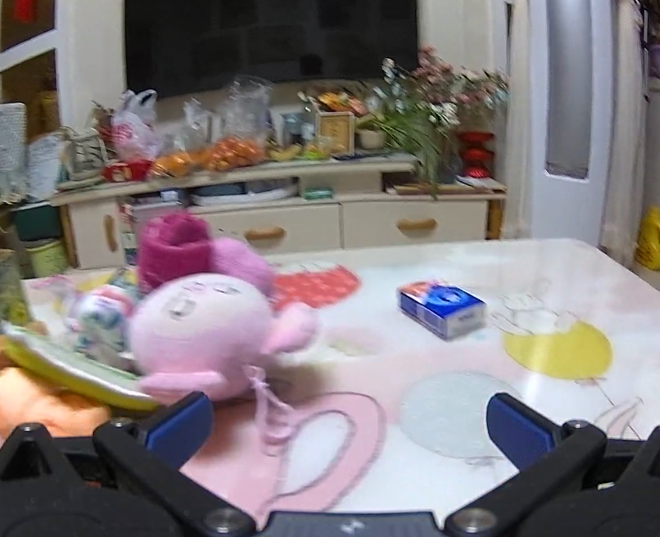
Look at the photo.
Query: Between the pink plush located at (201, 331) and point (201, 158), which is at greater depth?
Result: Point (201, 158).
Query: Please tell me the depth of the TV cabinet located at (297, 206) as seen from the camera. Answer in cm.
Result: 131.8 centimetres.
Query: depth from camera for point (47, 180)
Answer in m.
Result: 1.381 metres.
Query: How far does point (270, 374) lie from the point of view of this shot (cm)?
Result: 29.5 centimetres.
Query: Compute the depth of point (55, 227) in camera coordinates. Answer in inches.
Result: 53.1 inches.
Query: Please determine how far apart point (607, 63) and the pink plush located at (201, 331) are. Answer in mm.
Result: 1451 millimetres.
